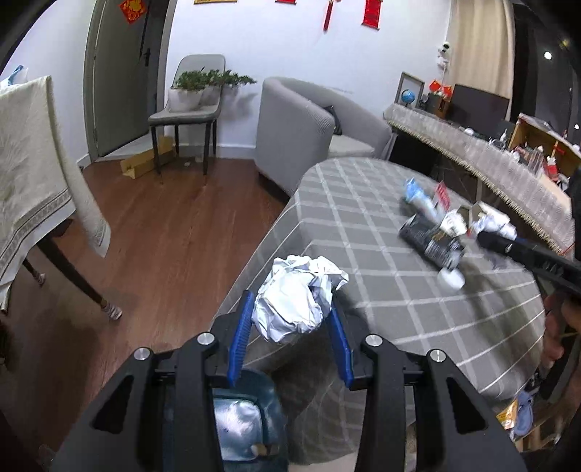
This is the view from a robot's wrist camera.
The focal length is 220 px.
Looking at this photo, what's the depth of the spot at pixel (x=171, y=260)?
Somewhere near 79.4 centimetres.
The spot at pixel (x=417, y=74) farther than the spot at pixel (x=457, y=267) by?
Close to 101.1 centimetres.
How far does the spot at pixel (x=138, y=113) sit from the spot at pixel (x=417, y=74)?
It comes to 280.6 centimetres.
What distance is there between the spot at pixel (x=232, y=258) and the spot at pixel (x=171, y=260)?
About 24.8 centimetres apart.
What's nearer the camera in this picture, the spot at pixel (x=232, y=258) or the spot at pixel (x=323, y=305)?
It looks like the spot at pixel (x=323, y=305) is nearer.
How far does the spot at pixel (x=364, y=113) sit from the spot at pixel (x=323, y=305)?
Looks like 147.7 centimetres.
